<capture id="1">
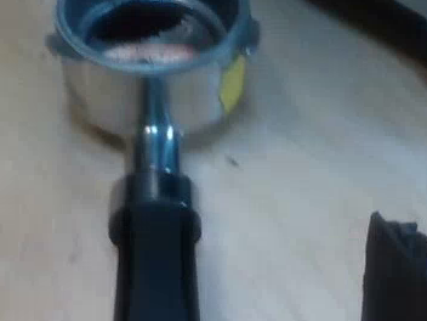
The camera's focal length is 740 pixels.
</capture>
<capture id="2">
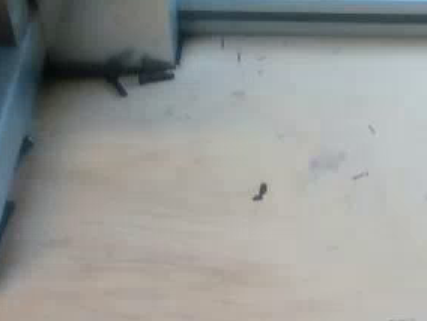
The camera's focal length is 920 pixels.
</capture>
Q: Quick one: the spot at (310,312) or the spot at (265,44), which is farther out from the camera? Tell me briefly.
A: the spot at (265,44)
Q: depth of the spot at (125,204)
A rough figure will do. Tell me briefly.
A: I'd estimate 50 centimeters.
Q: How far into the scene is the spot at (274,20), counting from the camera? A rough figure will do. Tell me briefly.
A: 58 centimeters or so.
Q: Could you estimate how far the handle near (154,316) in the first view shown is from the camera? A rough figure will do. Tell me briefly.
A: It's 18 centimeters away.
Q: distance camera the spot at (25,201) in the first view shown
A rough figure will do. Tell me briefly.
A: 22 centimeters, roughly.
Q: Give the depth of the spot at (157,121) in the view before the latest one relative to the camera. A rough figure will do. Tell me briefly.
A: 22 centimeters from the camera.
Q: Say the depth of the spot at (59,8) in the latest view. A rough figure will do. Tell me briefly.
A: 53 centimeters.
